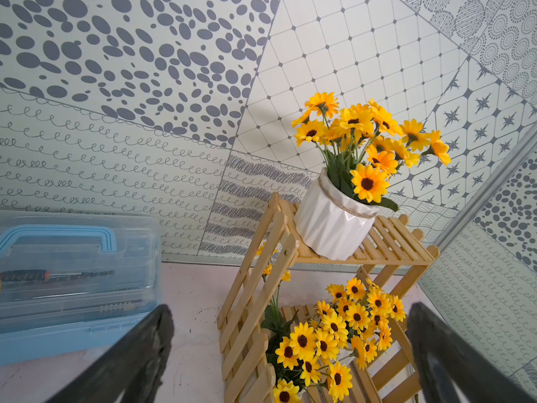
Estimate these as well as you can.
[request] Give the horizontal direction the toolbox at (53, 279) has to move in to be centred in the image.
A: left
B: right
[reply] B
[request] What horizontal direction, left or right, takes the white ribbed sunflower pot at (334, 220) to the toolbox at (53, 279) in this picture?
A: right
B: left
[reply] B
